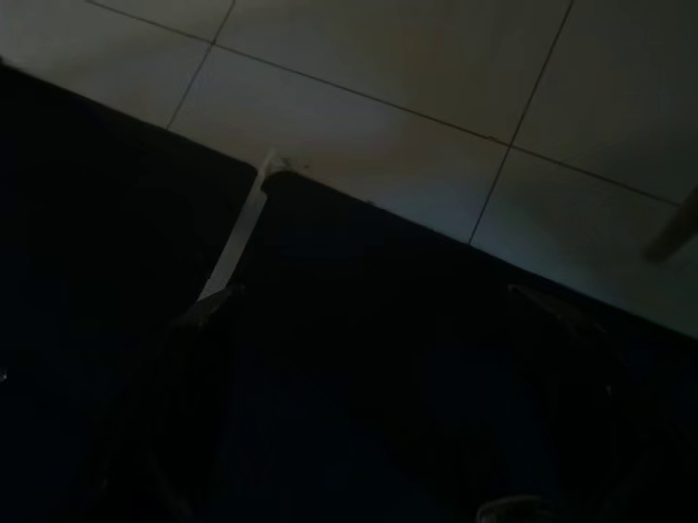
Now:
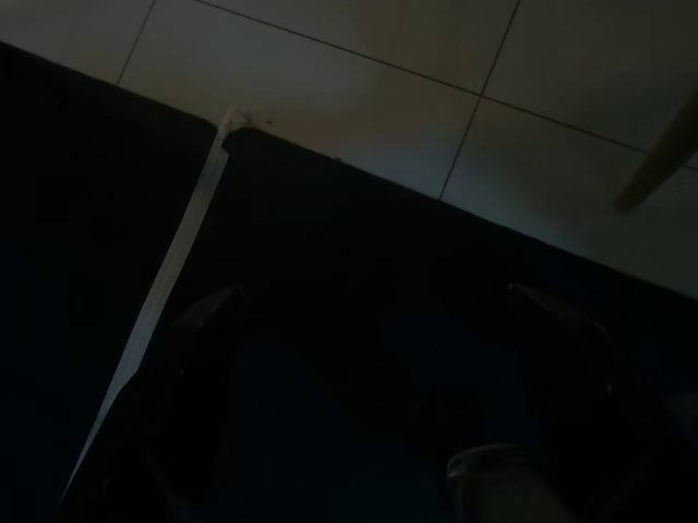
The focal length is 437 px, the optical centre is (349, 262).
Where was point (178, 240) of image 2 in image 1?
[215, 275]
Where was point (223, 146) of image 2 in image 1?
[262, 188]
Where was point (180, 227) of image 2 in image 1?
[218, 263]
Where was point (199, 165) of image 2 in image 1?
[239, 205]
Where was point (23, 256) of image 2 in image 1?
[70, 285]
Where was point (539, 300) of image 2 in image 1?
on the gripper
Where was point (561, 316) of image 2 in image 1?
on the gripper
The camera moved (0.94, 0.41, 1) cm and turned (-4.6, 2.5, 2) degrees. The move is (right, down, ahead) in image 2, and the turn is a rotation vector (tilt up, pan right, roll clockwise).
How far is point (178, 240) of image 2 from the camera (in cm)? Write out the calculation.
Same point in image 1: (215, 275)
Lens distortion: small
Without the rotation = (215, 275) rotated by (4.6, -2.5, -2) degrees = (194, 245)
Parallax in x = 194 − 178 = 16 px
Pixels from centre = 194 − 349 = -155 px
Depth = (focal length × move right − pixels from centre × move ahead) / parallax = (437 × 0.94 − (-155) × 1) / 16 = (410.78 − (-155)) / 16 = 565.78 / 16 = 35.4 cm
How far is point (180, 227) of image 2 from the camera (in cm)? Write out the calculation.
Same point in image 1: (218, 263)
Lens distortion: small
Without the rotation = (218, 263) rotated by (4.6, -2.5, -2) degrees = (196, 233)
Parallax in x = 196 − 180 = 16 px
Pixels from centre = 196 − 349 = -153 px
Depth = (focal length × move right − pixels from centre × move ahead) / parallax = (437 × 0.94 − (-153) × 1) / 16 = (410.78 − (-153)) / 16 = 563.78 / 16 = 35.2 cm
